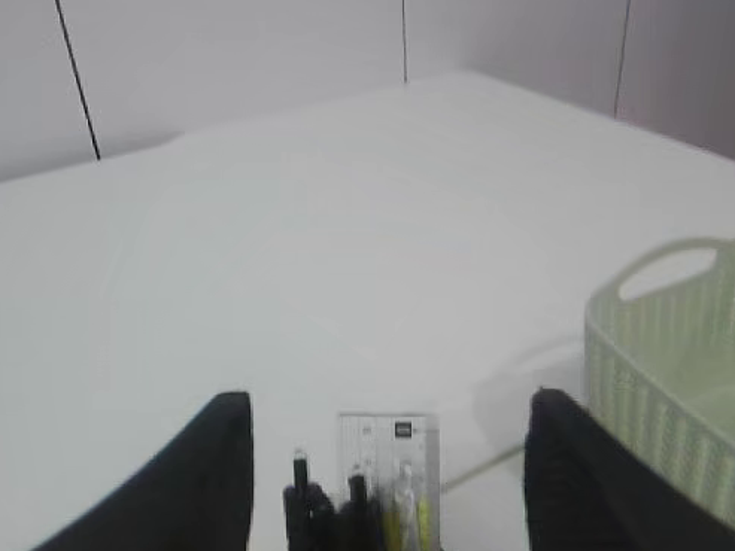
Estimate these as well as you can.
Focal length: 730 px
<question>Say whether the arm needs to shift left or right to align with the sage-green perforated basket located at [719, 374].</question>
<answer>Right</answer>
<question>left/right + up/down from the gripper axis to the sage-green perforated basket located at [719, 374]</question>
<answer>Right by 190 millimetres, down by 144 millimetres</answer>
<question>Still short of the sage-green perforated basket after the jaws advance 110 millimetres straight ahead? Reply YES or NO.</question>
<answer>YES</answer>
